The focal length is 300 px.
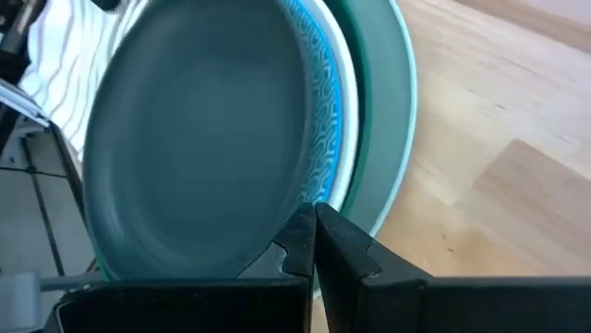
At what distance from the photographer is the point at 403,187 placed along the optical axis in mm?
156

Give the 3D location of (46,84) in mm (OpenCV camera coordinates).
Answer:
(-339, -109, 407)

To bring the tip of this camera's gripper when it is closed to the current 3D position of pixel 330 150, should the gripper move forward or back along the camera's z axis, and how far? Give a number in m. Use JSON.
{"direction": "forward", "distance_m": 0.029}

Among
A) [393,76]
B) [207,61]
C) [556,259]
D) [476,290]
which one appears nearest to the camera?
[476,290]

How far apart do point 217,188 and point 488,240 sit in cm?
14.3

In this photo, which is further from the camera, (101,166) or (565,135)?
(101,166)

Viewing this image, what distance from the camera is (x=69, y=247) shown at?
1826mm

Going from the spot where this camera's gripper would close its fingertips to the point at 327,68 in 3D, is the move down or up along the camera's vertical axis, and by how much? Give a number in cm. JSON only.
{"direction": "up", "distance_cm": 6.4}

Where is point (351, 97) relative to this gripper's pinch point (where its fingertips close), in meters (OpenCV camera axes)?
(0.016, -0.049, 0.030)

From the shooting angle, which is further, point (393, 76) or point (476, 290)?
point (393, 76)

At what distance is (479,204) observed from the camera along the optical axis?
0.450ft

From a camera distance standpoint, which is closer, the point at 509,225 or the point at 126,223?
the point at 509,225

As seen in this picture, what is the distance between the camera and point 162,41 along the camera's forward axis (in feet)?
0.687

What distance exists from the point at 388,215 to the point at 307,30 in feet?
0.342

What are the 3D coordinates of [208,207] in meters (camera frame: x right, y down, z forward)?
(-0.053, 0.026, 0.183)

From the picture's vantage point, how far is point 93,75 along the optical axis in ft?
1.111

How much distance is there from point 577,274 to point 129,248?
0.765 feet

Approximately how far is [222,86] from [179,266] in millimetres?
113

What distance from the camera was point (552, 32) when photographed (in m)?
0.131

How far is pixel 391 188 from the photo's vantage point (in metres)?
0.150

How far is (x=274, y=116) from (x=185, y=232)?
0.092 metres

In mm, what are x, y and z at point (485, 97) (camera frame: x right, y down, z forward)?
(90, -32, 142)

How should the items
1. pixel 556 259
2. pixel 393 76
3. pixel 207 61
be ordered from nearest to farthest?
pixel 556 259
pixel 393 76
pixel 207 61

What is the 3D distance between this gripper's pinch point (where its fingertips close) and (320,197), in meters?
0.028

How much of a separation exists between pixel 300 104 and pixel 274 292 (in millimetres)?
127

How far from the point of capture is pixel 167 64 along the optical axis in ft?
0.691

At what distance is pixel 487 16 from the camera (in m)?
0.146
